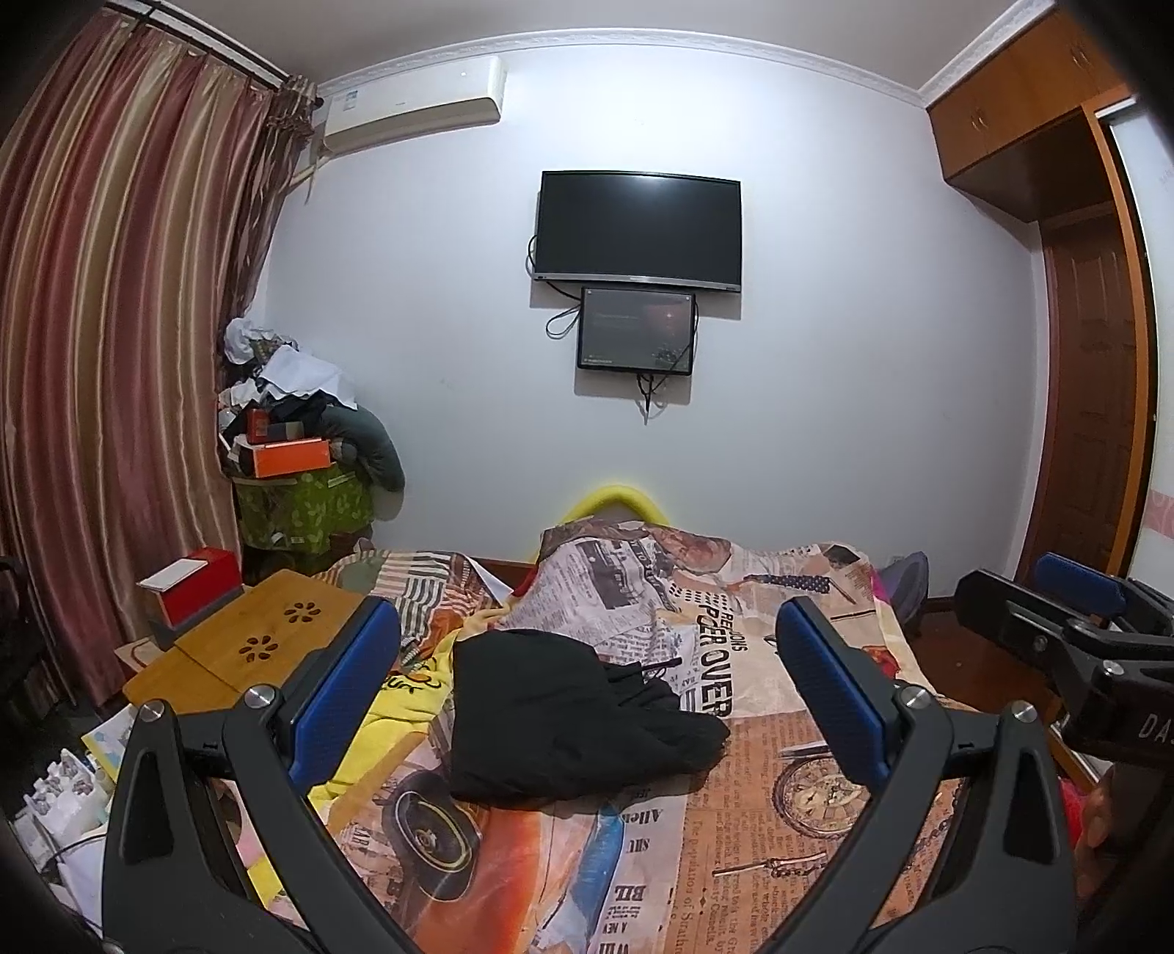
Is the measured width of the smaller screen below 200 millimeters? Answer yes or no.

no

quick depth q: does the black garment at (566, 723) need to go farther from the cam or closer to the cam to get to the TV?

farther

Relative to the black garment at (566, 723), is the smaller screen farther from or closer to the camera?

farther

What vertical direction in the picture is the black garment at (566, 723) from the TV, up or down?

down

